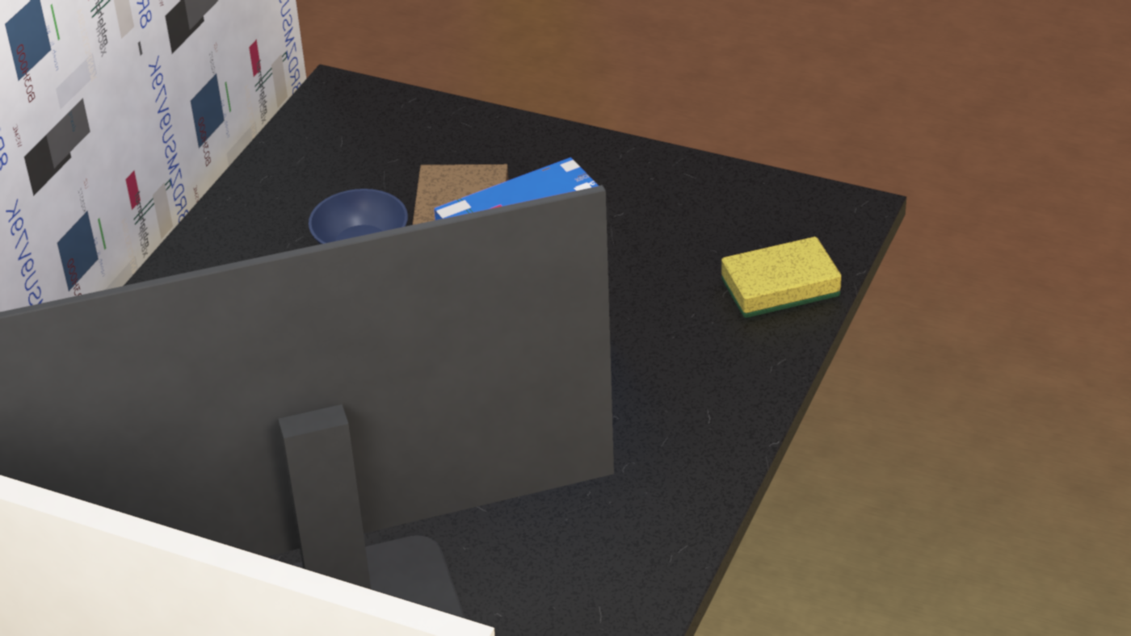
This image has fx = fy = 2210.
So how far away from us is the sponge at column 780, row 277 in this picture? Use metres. 2.36 meters
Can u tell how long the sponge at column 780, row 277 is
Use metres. 0.12 meters
